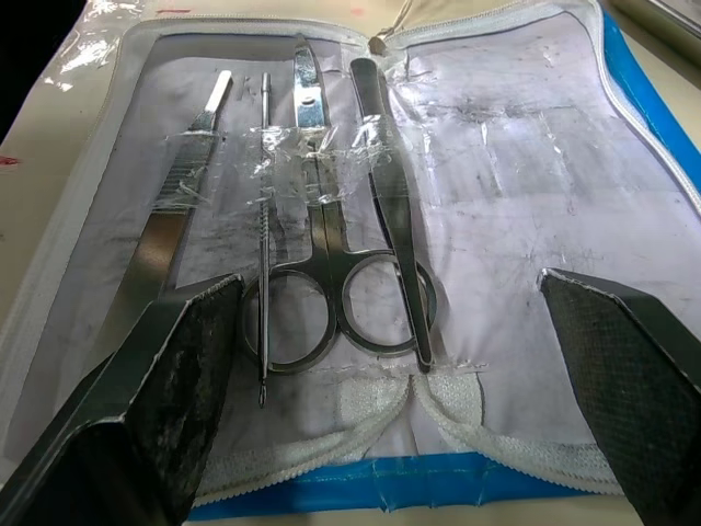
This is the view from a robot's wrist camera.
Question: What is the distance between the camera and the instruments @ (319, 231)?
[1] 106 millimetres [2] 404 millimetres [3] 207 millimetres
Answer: [1] 106 millimetres

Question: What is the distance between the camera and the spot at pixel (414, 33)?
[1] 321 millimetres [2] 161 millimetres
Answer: [2] 161 millimetres

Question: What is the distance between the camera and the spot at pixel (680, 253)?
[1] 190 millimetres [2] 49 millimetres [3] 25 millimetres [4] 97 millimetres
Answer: [4] 97 millimetres

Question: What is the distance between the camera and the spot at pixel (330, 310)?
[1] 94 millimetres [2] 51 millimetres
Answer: [1] 94 millimetres

